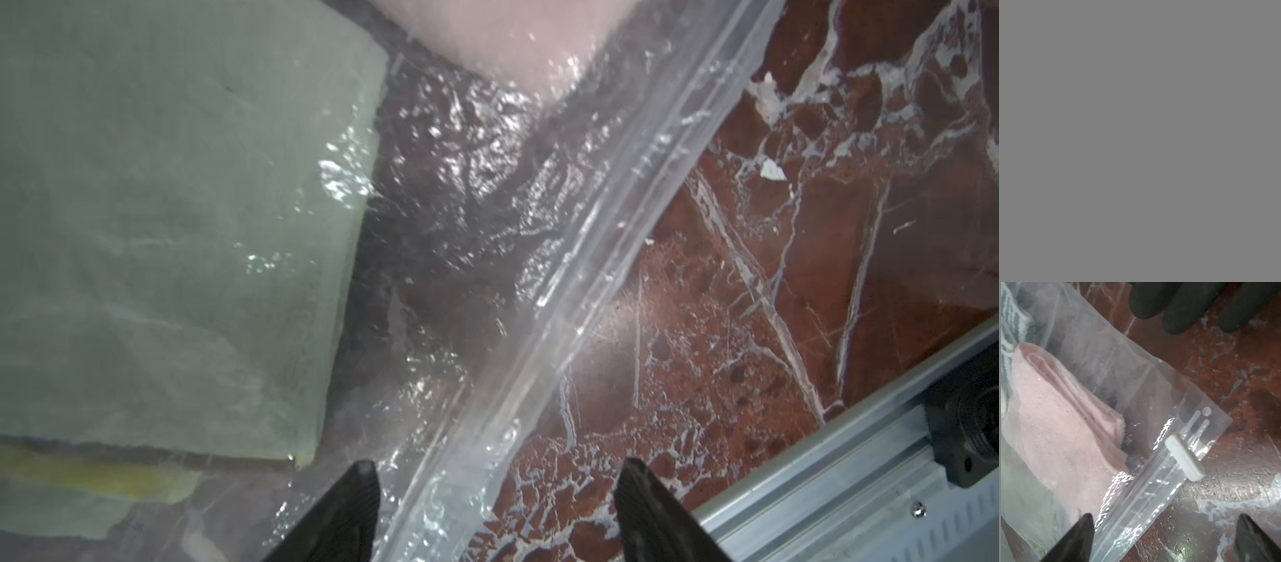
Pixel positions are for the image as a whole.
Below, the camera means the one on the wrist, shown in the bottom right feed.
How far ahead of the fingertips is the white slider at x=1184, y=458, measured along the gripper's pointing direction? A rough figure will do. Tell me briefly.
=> About 0.04 m, forward only.
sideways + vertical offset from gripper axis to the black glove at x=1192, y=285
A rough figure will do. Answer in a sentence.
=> It needs 0.01 m right and 0.10 m up.
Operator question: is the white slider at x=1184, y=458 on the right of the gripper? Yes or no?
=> yes
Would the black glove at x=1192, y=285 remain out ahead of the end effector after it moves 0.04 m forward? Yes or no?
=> yes
